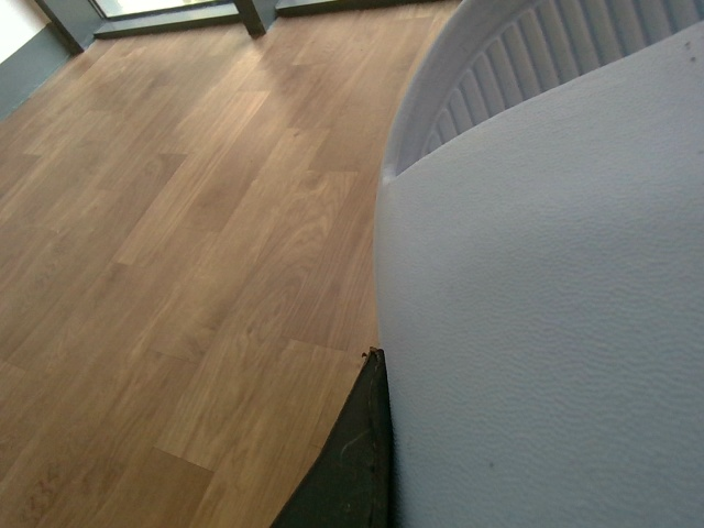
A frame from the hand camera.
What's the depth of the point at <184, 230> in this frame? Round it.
about 0.88 meters
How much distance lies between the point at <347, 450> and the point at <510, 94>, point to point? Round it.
about 0.09 meters
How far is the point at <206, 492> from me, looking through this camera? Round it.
about 0.56 meters
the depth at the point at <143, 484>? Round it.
about 0.59 meters
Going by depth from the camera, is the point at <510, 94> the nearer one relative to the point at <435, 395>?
nope
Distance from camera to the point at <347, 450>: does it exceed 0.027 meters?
yep
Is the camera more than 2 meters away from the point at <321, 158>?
nope
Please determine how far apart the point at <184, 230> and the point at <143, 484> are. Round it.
about 0.48 meters
